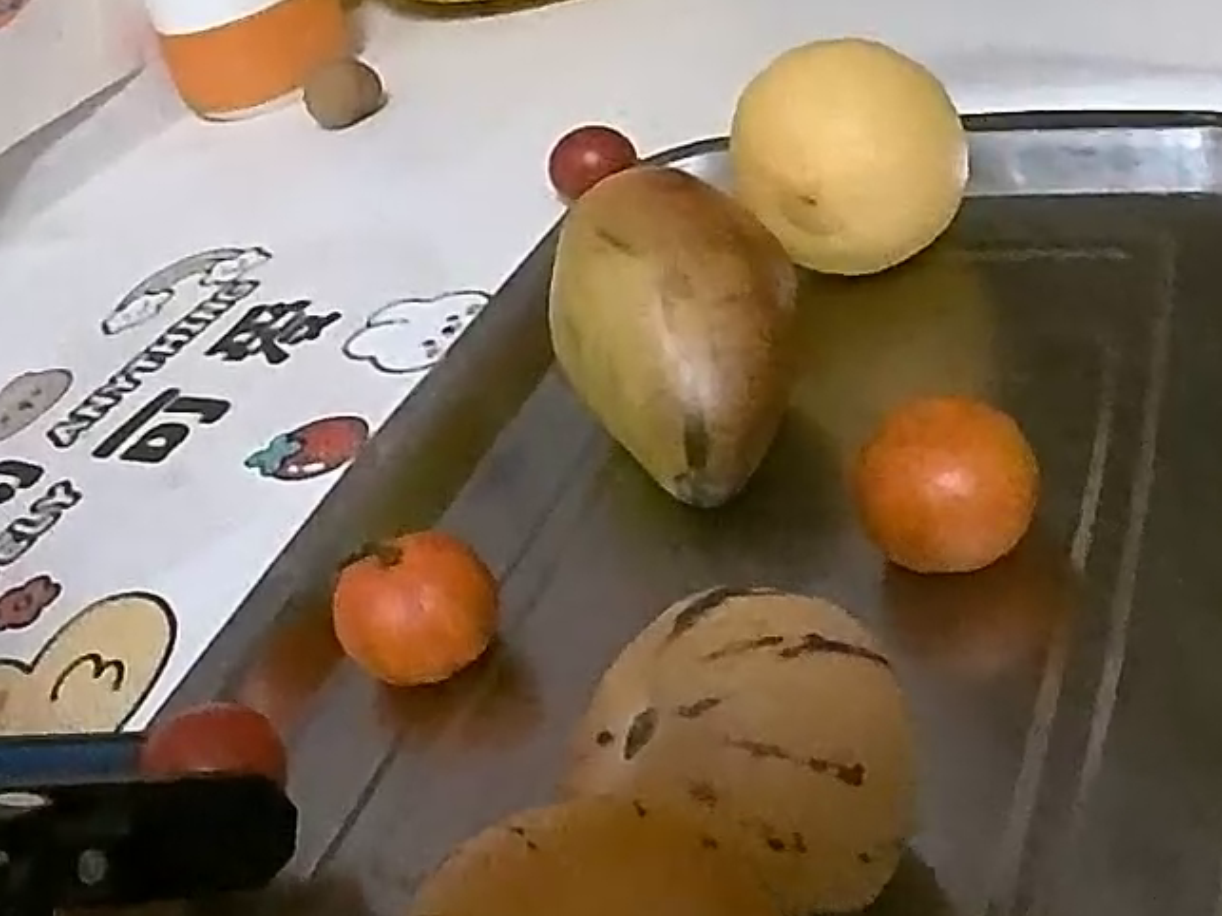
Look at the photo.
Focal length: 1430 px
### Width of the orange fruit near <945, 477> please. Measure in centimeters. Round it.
around 3 centimeters

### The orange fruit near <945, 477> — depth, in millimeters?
around 232 millimeters

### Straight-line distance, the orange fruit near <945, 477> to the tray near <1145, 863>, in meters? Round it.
around 0.08 meters

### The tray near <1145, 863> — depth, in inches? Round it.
around 7 inches

